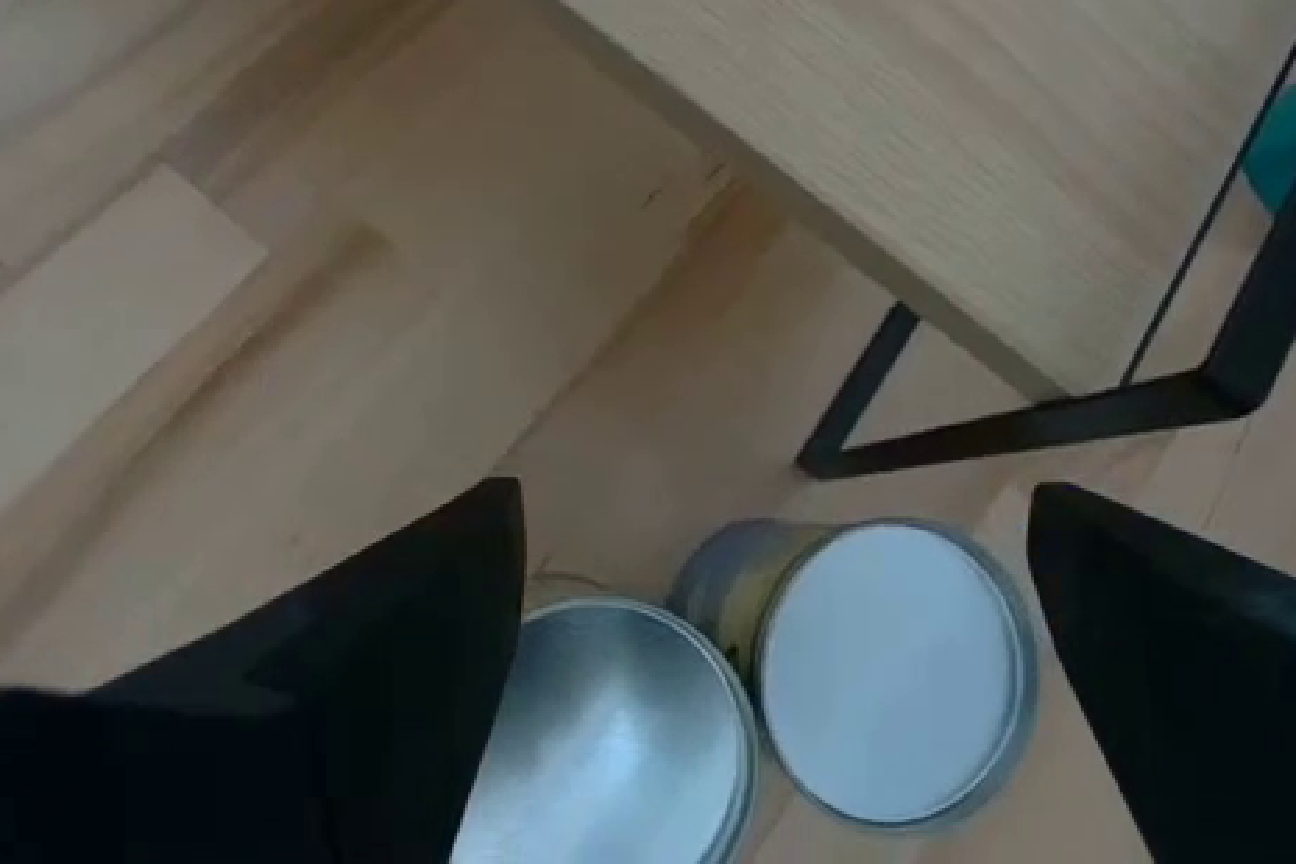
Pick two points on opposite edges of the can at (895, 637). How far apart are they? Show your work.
Physical size ~ 6.8 cm
Edge pixels: (762, 730), (998, 567)
Size in the image = sqrt((998 - 762)**2 + (730 - 567)**2) = 287 px
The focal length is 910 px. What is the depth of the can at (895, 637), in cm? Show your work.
Distance = focal length * physical size / size in the image = 910 * 6.8 / 287 = 21.6 cm
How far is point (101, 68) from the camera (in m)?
0.268
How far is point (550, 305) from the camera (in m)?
0.291
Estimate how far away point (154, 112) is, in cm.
26.9
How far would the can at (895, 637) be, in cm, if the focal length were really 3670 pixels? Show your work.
Distance = focal length * physical size / size in the image = 3670 * 6.8 / 287 = 87.0 cm
